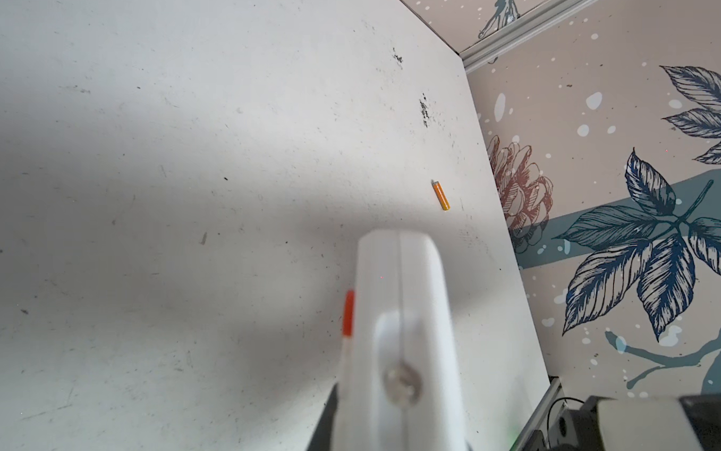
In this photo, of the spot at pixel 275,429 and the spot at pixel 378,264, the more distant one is the spot at pixel 275,429.
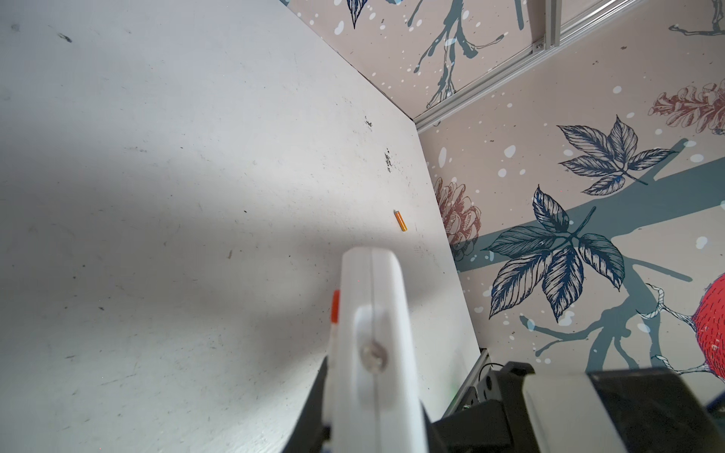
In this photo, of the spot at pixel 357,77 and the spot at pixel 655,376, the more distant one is the spot at pixel 357,77.
